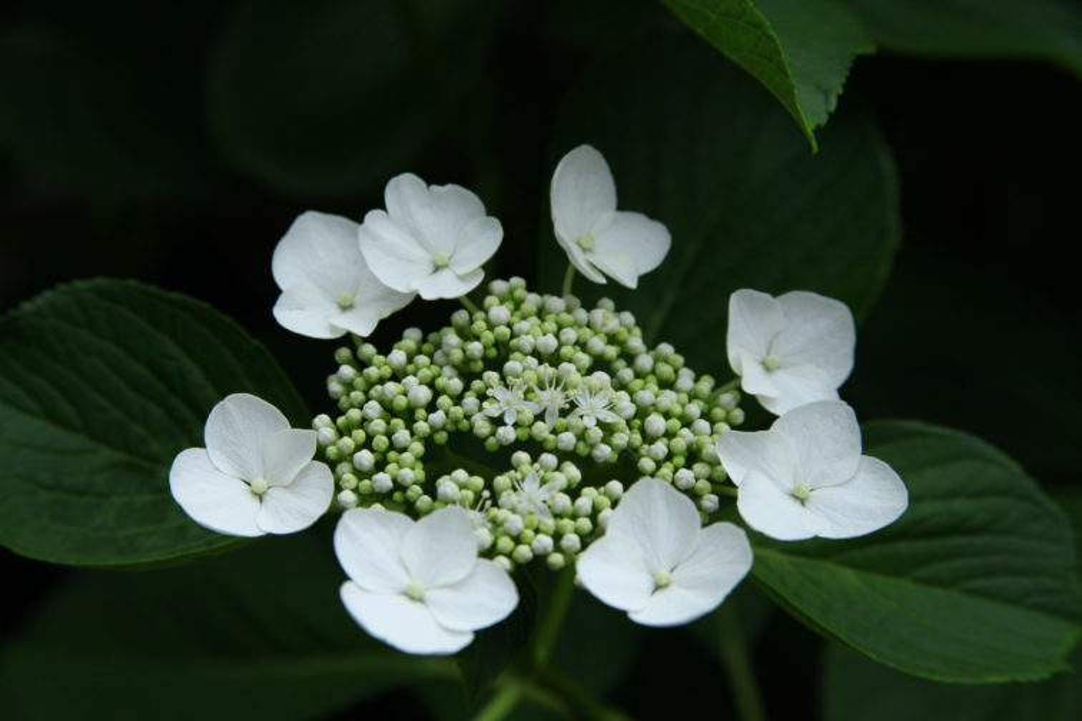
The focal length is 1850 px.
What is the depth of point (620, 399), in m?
0.30
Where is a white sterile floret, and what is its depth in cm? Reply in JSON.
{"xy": [812, 477], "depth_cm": 30.0}
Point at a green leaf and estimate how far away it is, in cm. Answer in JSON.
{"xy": [727, 193], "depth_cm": 36.4}
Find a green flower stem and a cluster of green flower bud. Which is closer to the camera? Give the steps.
Green flower stem: pixel (554, 617), depth ≈ 35.3 cm
Cluster of green flower bud: pixel (524, 411), depth ≈ 29.7 cm
Depths: 29.7 < 35.3
Closer to the camera: cluster of green flower bud
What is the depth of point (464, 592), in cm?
27.9
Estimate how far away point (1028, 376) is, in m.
0.46
